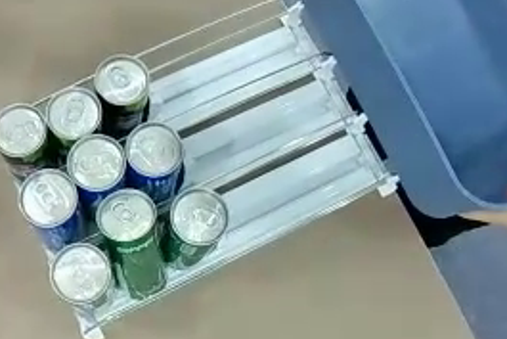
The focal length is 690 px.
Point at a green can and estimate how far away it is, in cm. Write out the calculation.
Location: (127, 217)
Edge pixels: (110, 253), (157, 234)
Apparent size = sqrt((157 - 110)^2 + (253 - 234)^2) = 51 px
Physical size: about 4.4 cm
Distance = focal length * physical size / apparent size = 690 * 4.4 / 51 = 59.5 cm
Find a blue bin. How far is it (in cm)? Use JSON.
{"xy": [462, 33], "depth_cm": 56.6}
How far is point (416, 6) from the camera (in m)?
0.569
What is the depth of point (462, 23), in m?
0.568
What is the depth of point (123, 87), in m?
0.629
